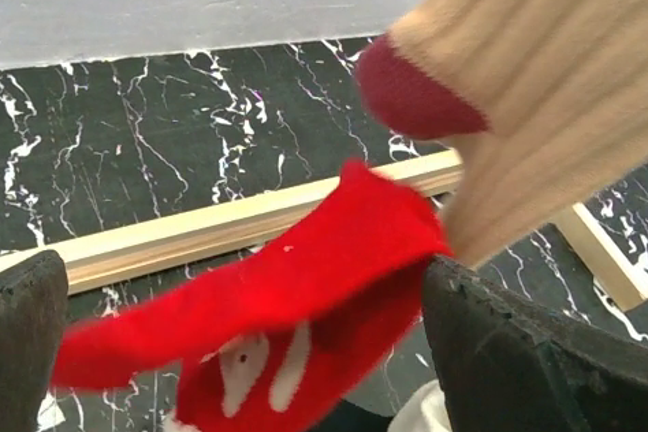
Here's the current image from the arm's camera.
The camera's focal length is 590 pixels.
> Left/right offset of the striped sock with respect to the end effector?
Right by 7.3 cm
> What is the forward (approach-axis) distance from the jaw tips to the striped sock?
4.4 cm
